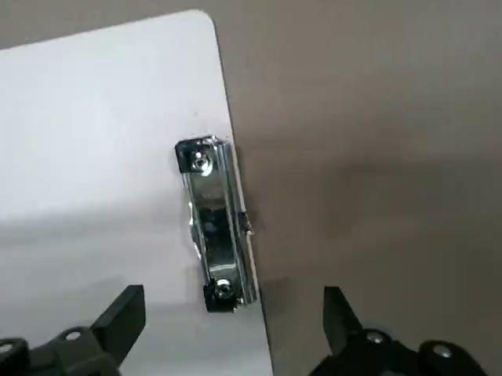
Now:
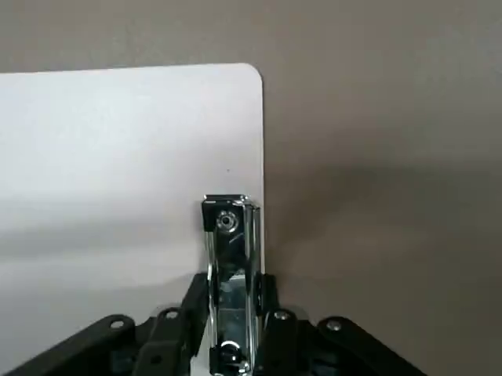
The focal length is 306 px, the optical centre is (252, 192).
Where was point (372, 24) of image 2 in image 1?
out of view
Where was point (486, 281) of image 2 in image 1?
[476, 195]
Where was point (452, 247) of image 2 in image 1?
[440, 163]
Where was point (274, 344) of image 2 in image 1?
on the gripper
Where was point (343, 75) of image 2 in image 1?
out of view
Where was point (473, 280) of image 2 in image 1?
[463, 195]
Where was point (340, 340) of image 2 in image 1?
on the gripper
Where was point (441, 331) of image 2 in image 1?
[436, 249]
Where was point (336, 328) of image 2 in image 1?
on the gripper
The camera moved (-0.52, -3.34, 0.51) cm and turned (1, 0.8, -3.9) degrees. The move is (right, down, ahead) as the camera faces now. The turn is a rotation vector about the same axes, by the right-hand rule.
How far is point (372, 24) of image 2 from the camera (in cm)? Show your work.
Match in image 1: out of view, so can't triangulate
Estimated depth ≈ 13.8 cm
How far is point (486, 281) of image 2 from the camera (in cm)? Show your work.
Match in image 1: (476, 195)
Lens distortion: small
Without the rotation = (476, 195) rotated by (-1, -0.8, 3.9) degrees = (469, 215)
Disparity in y = 215 − 281 = -66 px
Pixels from centre = 215 − 192 = 23 px
Depth = (focal length × move down − pixels from centre × move ahead) / disparity = (306 × (-3.34) − 23 × 0.51) / (-66) = (-1022.04 − 11.73) / (-66) = -1033.77 / (-66) = 15.7 cm
